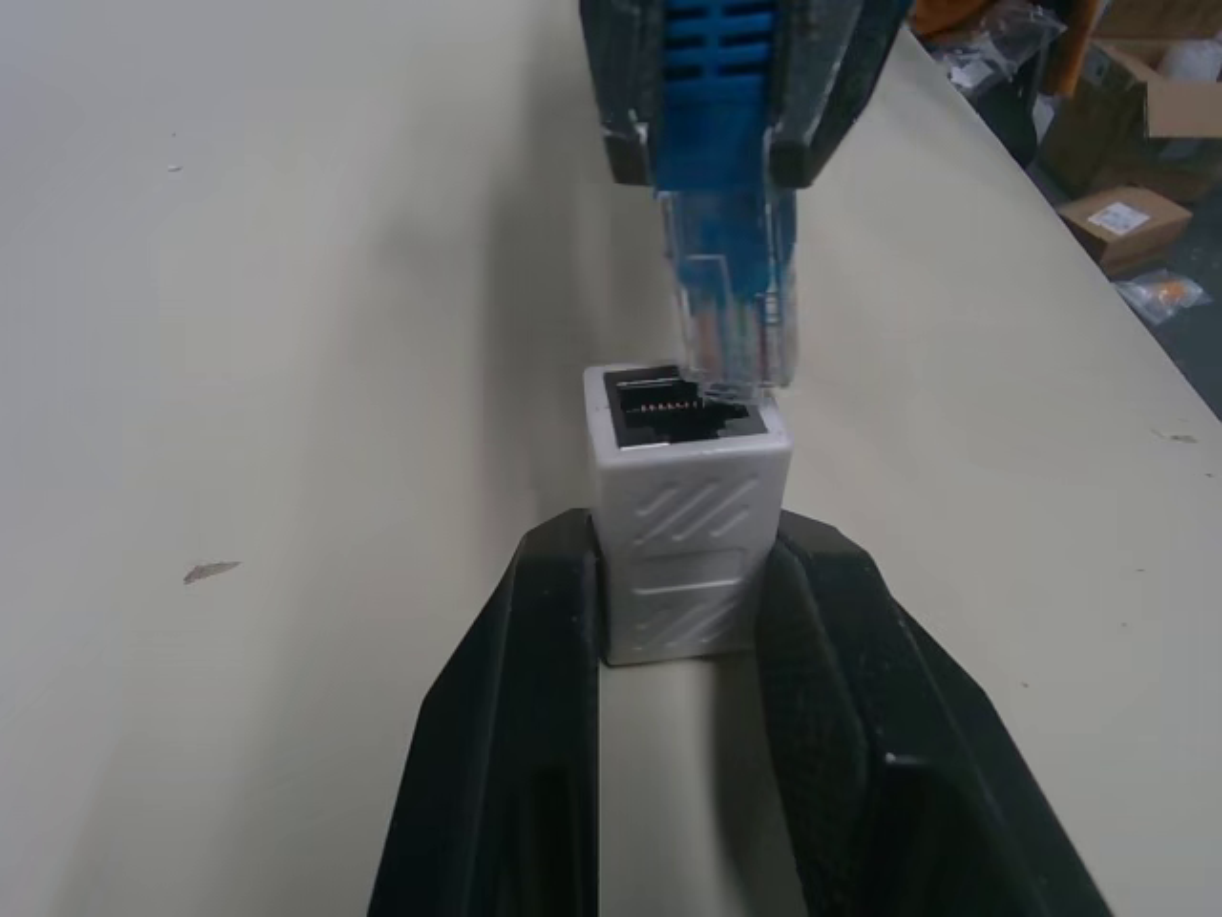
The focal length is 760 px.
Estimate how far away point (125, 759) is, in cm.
8.9
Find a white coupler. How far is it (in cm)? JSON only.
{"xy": [690, 507], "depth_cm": 8.0}
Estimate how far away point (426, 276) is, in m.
0.16
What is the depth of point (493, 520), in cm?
11.2
